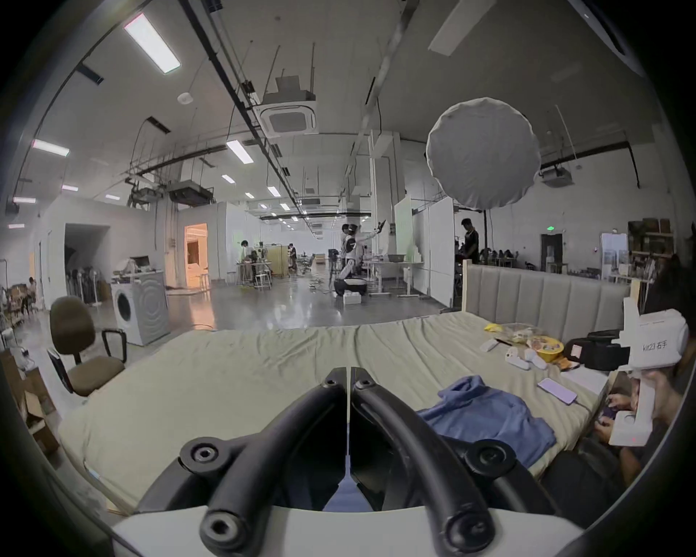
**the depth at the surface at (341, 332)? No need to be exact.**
Roughly 113 cm

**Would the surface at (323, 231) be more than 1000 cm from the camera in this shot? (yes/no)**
No

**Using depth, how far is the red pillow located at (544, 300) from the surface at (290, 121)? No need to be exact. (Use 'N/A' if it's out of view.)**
N/A

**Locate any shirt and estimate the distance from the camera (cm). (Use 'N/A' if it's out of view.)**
(489, 415), 41 cm

